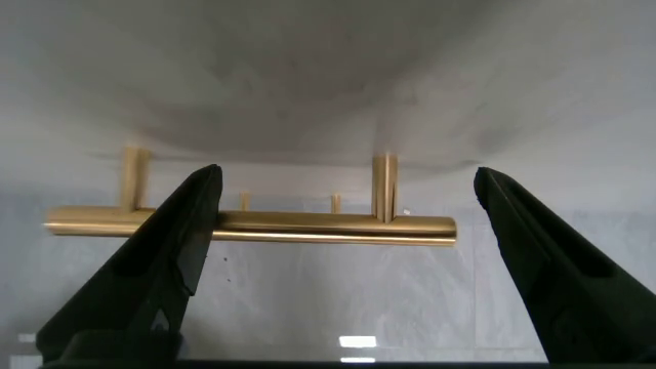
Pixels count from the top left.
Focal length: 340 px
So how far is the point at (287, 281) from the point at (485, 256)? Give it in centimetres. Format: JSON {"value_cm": 32.6}
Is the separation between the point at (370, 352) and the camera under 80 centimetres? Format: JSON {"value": true}
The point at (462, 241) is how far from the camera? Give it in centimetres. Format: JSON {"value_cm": 55.2}
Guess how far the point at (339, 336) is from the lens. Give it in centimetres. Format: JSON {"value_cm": 52.7}
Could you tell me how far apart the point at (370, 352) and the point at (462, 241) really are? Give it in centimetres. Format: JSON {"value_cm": 23.2}
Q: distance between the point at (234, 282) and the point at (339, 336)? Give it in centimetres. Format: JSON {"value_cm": 18.6}
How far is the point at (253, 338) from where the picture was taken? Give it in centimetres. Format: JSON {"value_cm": 51.7}
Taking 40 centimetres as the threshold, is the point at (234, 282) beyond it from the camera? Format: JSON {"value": true}
